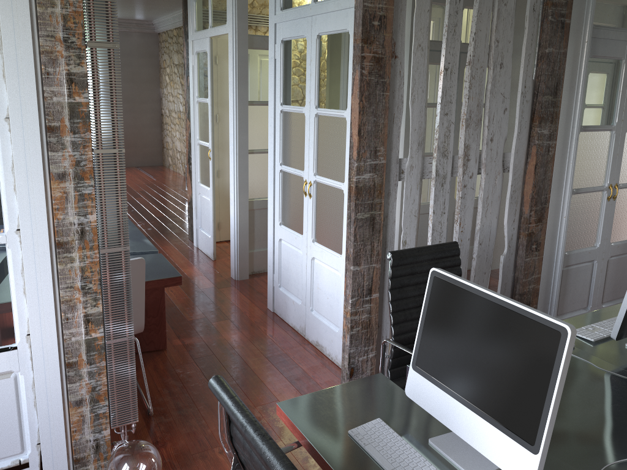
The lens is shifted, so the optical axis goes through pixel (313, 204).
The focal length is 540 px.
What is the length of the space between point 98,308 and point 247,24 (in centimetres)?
303

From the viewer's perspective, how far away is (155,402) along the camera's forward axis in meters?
3.04

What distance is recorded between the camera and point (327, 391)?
6.05 ft

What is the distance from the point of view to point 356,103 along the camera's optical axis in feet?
8.38

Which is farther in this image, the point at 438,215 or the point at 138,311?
the point at 438,215

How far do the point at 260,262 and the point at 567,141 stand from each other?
2907 mm

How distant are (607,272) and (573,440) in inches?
107

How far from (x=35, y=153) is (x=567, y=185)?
2979mm

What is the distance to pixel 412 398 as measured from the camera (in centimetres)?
167

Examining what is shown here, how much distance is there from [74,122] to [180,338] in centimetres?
216

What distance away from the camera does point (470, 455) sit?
152 cm

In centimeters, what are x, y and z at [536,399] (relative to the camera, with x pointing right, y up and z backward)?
(54, -47, -131)

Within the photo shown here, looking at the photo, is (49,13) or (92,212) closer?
(49,13)

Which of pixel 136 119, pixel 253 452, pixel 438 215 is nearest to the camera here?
pixel 253 452

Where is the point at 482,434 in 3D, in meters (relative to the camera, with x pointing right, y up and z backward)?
(0.45, -0.61, -1.43)

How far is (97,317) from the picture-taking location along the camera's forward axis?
2.23 meters

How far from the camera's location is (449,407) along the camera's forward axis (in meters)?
1.54

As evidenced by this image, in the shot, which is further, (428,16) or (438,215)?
(438,215)

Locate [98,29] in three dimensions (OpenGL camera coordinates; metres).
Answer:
(-0.81, 0.67, -2.06)

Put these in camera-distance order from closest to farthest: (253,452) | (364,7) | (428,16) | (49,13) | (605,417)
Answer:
(253,452) → (605,417) → (49,13) → (364,7) → (428,16)

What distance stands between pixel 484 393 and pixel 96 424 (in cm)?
169

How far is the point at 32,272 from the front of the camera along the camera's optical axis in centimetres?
208

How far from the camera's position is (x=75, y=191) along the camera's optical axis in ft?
6.86
